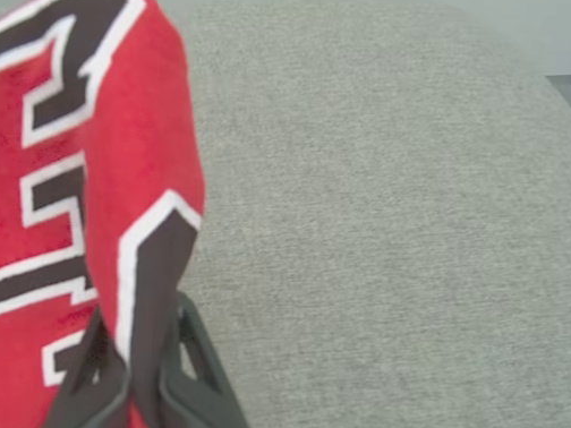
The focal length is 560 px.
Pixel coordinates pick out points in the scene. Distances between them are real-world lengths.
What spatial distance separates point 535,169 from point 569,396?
10.9 cm

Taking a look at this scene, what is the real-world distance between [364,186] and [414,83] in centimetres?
8.2

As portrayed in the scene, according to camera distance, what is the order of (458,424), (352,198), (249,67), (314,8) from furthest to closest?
1. (314,8)
2. (249,67)
3. (352,198)
4. (458,424)

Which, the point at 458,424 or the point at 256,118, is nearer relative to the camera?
the point at 458,424

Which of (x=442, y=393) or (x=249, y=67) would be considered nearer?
(x=442, y=393)

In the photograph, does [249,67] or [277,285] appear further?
[249,67]

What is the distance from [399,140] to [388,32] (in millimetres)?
89

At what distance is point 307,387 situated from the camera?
18.1 cm

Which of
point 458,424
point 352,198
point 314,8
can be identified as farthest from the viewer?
point 314,8

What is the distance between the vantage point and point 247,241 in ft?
0.693

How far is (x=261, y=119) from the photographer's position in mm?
256

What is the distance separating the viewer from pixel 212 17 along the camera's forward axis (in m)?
0.309

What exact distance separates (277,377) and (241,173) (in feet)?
0.284

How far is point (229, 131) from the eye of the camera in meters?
0.246

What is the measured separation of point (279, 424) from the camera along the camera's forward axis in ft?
0.561

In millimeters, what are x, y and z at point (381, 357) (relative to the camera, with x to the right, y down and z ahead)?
(30, 47, 196)

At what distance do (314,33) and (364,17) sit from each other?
0.127ft

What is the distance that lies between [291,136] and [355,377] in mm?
109

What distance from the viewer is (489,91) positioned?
0.316 m

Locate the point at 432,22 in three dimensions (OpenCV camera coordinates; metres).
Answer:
(0.077, -0.105, 0.353)

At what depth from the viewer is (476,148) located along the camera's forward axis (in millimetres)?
279

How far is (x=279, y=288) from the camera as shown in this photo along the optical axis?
0.202 meters

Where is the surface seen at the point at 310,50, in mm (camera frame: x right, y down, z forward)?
(11, -81, 301)
